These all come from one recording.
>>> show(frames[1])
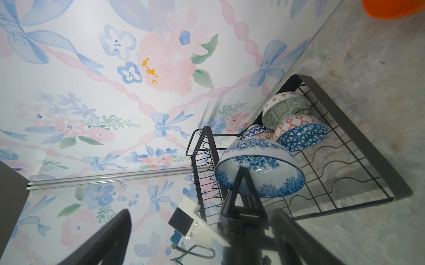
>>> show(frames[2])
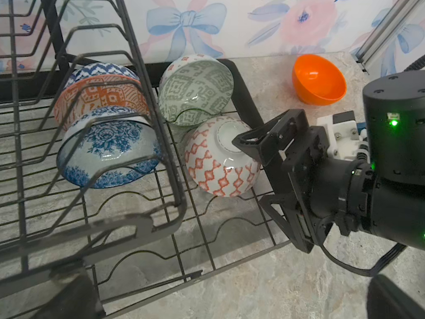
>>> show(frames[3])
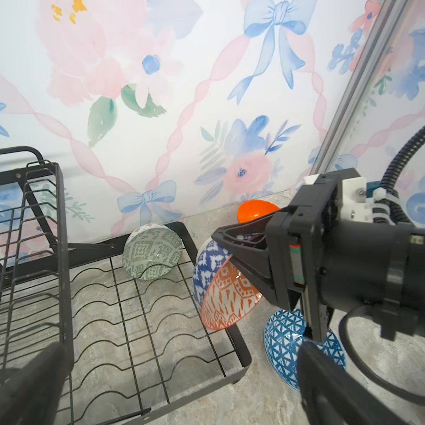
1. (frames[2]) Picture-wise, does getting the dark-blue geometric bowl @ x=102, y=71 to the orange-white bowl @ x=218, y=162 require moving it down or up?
Down.
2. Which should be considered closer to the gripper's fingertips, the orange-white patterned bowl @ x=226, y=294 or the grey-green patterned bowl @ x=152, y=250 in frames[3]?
The orange-white patterned bowl.
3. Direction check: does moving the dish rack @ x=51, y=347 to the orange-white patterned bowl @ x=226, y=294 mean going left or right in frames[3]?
Right.
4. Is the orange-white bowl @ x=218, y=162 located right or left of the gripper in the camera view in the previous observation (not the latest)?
Left.
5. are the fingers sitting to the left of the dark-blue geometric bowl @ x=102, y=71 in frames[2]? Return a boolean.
False
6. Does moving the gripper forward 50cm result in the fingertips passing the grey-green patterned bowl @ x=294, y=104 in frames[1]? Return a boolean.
True
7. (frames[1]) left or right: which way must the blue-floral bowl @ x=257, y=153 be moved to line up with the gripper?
Left.
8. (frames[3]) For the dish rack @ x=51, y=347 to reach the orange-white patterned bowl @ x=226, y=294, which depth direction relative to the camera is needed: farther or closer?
Farther.
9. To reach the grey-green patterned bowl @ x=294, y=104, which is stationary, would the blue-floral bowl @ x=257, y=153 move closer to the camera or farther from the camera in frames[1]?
Farther.
